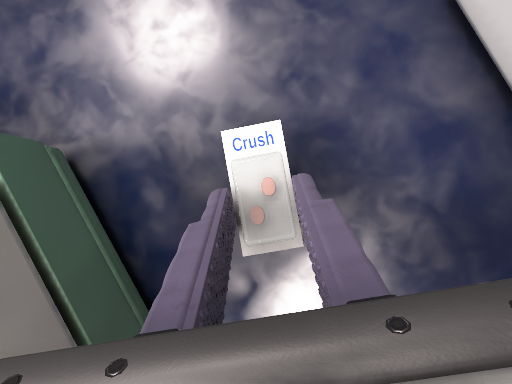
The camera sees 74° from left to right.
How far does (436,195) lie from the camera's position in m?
0.26

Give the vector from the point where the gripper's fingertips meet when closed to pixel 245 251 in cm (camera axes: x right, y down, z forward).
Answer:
(-1.1, 3.3, 0.4)

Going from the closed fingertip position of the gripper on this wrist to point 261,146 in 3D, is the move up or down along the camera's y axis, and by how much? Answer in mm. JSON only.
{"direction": "up", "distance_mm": 33}

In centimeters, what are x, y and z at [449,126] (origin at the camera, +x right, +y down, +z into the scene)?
(14.5, -4.9, 25.5)

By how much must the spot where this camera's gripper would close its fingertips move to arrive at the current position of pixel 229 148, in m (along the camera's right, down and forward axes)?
(-0.021, -0.032, 0.007)

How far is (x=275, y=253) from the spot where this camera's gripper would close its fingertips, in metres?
0.07

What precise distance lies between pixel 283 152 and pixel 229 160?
1.35 inches

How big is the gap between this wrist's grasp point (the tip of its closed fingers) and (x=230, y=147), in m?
0.04

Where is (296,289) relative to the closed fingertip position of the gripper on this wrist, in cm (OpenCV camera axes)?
(2.7, 7.0, 5.4)

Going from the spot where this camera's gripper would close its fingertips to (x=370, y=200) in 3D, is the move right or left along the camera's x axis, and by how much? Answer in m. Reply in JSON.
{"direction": "right", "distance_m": 0.082}

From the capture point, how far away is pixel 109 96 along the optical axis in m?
0.28

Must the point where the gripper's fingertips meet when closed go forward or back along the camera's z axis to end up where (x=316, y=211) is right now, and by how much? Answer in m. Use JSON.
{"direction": "back", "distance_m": 0.061}

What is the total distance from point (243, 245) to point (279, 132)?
0.07m

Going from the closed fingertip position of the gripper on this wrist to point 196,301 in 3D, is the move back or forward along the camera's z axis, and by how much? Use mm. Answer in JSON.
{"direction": "back", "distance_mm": 102}

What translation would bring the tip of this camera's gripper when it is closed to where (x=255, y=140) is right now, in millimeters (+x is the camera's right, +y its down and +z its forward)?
(-5, -37, 5)

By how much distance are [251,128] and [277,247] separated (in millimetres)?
76

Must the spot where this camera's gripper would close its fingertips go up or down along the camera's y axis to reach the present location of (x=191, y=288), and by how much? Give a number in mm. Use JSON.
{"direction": "down", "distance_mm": 27}

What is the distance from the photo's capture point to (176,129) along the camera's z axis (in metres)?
0.27

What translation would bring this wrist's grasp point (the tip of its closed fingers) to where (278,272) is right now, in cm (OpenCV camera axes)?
(1.3, 5.8, 5.5)

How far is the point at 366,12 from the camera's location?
10.26 inches
